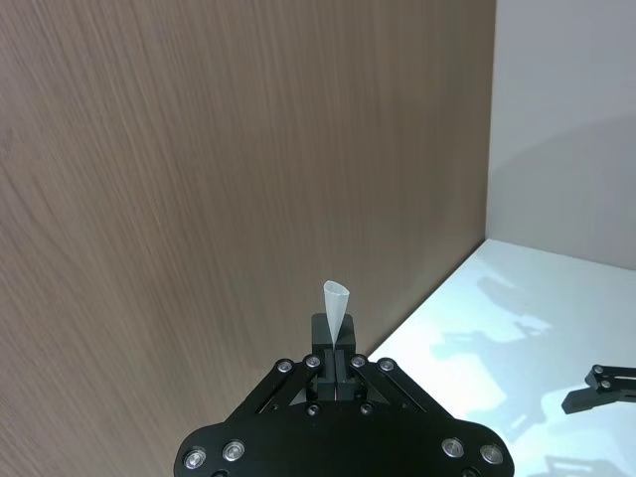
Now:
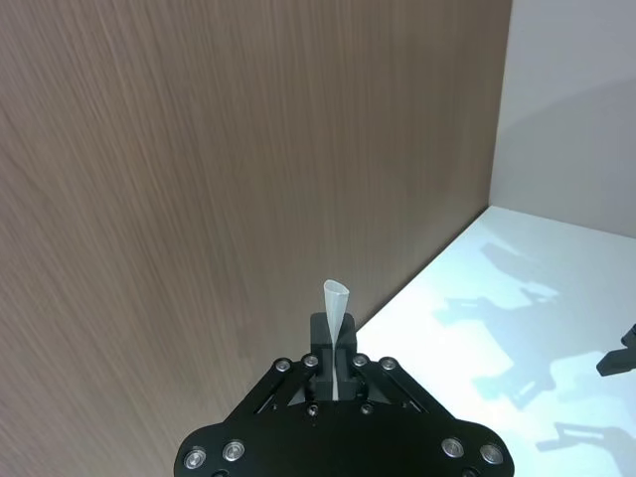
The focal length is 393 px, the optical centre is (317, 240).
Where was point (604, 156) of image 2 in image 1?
[590, 192]
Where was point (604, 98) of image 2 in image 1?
[585, 139]
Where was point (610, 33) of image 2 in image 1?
[584, 82]
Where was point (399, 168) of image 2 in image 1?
[392, 212]
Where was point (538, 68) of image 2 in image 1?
[522, 112]
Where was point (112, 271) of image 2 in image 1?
[130, 324]
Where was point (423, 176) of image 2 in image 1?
[416, 217]
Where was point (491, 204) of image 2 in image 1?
[488, 237]
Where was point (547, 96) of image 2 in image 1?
[532, 138]
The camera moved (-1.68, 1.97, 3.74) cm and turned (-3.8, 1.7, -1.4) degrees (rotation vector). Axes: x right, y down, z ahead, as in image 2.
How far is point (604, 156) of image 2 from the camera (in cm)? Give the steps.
Match in image 1: (590, 192)
Lens distortion: small
Corrected for the turn = (590, 192) rotated by (3.8, -1.7, 1.4) degrees = (577, 173)
Shift in x = 577 - 604 = -27 px
Pixels from centre = 577 - 317 = 260 px
Depth = (focal length * move right - pixels from centre * move ahead) / shift = (393 * (-1.68) - 260 * 3.74) / (-27) = (-660.24 - 972.4) / (-27) = -1632.64 / (-27) = 60.5 cm
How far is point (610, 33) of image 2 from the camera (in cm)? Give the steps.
Match in image 1: (584, 82)
Lens distortion: small
Corrected for the turn = (584, 82) rotated by (3.8, -1.7, 1.4) degrees = (579, 61)
Shift in x = 579 - 610 = -31 px
Pixels from centre = 579 - 317 = 262 px
Depth = (focal length * move right - pixels from centre * move ahead) / shift = (393 * (-1.68) - 262 * 3.74) / (-31) = (-660.24 - 979.88) / (-31) = -1640.12 / (-31) = 52.9 cm
